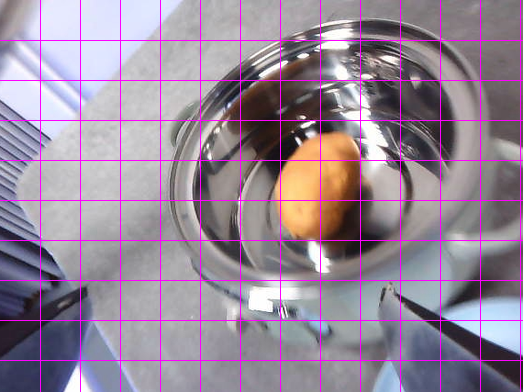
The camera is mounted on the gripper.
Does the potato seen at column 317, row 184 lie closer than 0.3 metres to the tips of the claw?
yes
